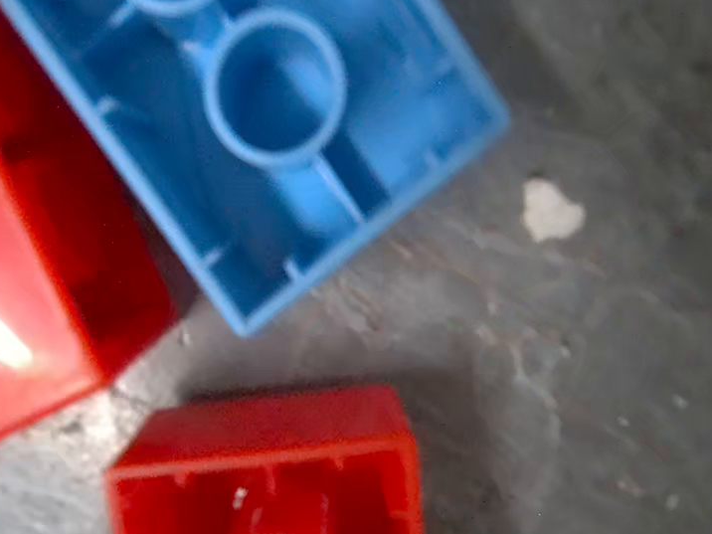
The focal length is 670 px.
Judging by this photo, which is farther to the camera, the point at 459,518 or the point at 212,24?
the point at 459,518

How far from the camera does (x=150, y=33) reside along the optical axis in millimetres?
74

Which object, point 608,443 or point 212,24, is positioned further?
point 608,443

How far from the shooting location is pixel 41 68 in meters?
0.07

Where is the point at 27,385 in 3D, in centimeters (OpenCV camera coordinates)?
(-2.9, 1.0, 5.6)

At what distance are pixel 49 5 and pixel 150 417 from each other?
4.4cm

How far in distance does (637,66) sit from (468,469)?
5.3 centimetres

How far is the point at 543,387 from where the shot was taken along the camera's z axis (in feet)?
0.29

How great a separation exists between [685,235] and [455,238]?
0.03m

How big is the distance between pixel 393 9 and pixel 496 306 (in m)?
0.04

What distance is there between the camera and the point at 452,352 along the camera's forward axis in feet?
0.29

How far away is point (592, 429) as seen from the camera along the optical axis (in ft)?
0.30

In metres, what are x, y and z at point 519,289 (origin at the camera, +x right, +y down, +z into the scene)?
(0.021, 0.003, 0.088)

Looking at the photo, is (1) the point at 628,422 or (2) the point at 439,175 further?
(1) the point at 628,422

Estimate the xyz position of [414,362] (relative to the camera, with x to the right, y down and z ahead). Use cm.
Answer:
(0.7, 1.2, 8.9)

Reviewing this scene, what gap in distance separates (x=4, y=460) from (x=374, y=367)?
0.171ft

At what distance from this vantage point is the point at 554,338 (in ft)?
0.29

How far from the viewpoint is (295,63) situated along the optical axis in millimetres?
72

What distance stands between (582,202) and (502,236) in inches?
0.42

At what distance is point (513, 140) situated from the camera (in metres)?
0.09

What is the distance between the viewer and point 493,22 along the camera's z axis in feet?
0.28
